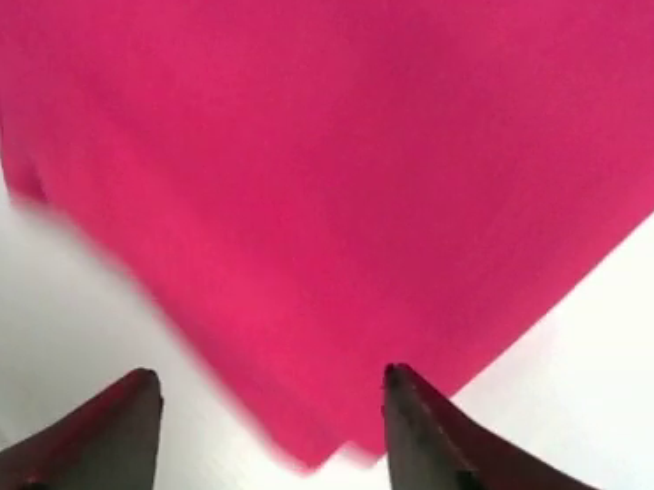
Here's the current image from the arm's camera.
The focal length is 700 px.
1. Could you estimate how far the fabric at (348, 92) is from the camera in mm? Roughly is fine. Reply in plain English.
Close to 323mm.
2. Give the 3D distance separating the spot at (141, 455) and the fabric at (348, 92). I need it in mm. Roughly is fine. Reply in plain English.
Roughly 227mm in a straight line.
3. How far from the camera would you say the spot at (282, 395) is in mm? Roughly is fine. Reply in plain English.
That's 317mm.
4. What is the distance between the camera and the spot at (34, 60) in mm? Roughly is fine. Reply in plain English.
Estimated at 325mm.
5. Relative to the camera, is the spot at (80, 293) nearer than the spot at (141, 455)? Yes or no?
no
